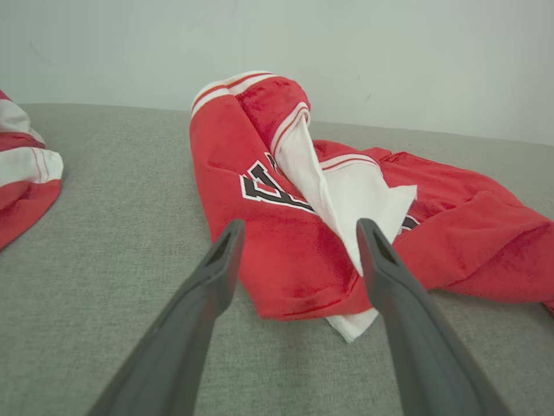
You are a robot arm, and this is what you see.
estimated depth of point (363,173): 0.221 m
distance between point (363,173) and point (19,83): 0.565 m
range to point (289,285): 0.153 m
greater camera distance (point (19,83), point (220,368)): Point (19,83)
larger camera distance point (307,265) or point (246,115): Point (246,115)
